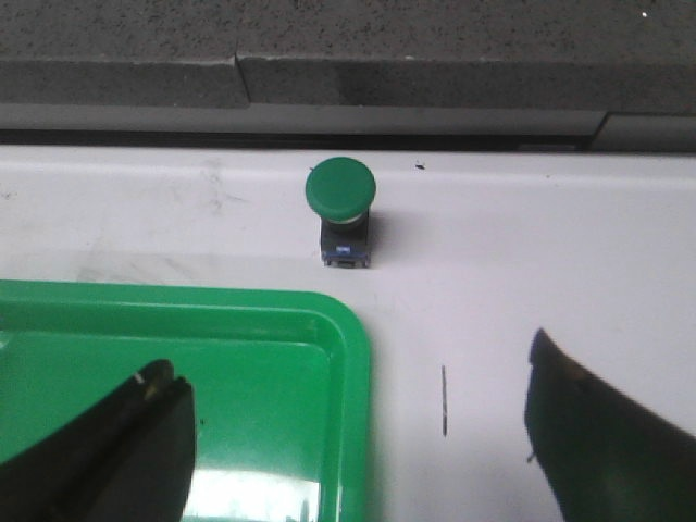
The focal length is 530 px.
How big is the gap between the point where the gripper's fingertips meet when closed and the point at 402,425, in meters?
0.20

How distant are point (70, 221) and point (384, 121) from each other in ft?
0.75

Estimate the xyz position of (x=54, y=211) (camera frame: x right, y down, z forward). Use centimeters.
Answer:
(-20.2, -2.6, 37.7)

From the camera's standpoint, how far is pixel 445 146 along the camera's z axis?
0.39 meters

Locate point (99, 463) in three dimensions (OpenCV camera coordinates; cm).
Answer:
(-3.6, 3.1, 7.9)

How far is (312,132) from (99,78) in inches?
5.57

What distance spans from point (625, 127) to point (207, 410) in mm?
324

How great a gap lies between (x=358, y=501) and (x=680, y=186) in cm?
29.3

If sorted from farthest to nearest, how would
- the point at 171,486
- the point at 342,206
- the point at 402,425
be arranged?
the point at 402,425, the point at 342,206, the point at 171,486

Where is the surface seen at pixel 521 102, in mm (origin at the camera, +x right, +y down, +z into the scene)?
(106, -87, 323)

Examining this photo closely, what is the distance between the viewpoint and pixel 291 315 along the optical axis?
307mm

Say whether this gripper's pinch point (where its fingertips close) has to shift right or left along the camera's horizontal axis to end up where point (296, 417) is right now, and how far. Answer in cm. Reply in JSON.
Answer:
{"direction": "left", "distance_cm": 3.1}

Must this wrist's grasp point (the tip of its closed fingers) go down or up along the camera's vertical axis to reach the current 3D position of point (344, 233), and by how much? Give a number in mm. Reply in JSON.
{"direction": "up", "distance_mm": 41}

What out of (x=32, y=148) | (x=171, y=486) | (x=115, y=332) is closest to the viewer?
(x=171, y=486)

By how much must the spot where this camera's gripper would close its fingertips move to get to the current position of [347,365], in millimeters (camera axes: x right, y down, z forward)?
(-1, 33, 178)

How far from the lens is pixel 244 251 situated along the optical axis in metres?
0.36

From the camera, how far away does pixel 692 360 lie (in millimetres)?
315

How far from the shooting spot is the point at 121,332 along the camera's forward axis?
13.02 inches

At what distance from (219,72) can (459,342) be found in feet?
0.70

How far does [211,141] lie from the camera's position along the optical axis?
1.311 feet

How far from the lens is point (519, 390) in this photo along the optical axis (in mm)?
312

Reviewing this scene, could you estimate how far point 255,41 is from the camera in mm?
308

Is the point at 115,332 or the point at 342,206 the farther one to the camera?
the point at 115,332

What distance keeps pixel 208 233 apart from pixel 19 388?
14.4 cm

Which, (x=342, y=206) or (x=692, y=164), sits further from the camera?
(x=692, y=164)

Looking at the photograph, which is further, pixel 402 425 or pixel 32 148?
pixel 32 148

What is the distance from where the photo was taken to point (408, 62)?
11.74 inches
